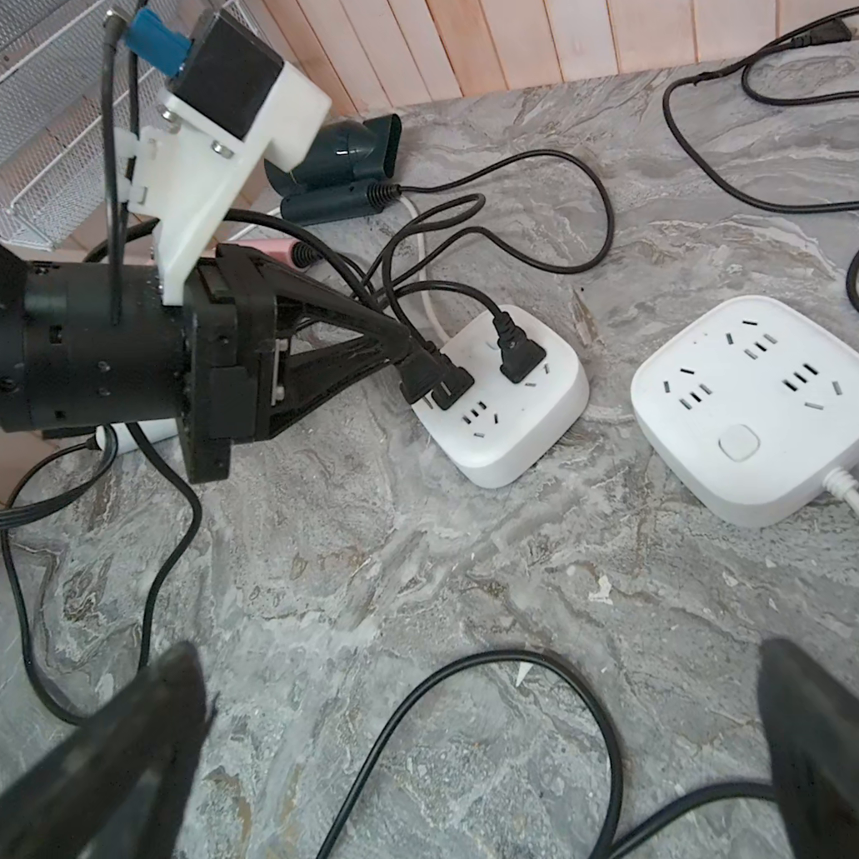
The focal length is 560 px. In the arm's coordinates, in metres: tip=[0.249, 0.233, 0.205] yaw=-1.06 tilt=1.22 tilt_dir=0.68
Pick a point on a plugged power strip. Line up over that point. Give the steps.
Plugged power strip: pixel (503, 422)
Where the gripper would land: (680, 799)
Gap right in the image: about -0.062 m
Gap up in the image: about 0.168 m
Image right, in the arm's axes = (cos(yaw), sin(yaw)) = (cos(-1.06), sin(-1.06)) = (0.489, -0.872)
Image up, in the arm's axes = (-sin(yaw), cos(yaw)) = (0.872, 0.489)
Move = gap right * image right + gap up * image up = -0.062 * (0.489, -0.872) + 0.168 * (0.872, 0.489) = (0.116, 0.136) m
Target = tip + move = (0.249, 0.233) + (0.116, 0.136) = (0.365, 0.369) m
Length of the move = sqrt(0.116^2 + 0.136^2) = 0.179 m
Already lined up (within 0.02 m)? 0.179 >= 0.02, so no
